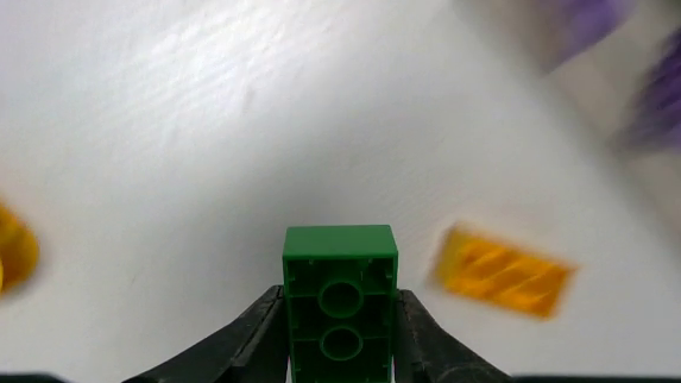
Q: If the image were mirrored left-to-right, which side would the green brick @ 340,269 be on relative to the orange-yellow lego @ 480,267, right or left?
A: Right
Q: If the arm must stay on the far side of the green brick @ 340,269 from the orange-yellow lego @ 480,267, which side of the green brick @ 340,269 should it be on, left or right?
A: Left
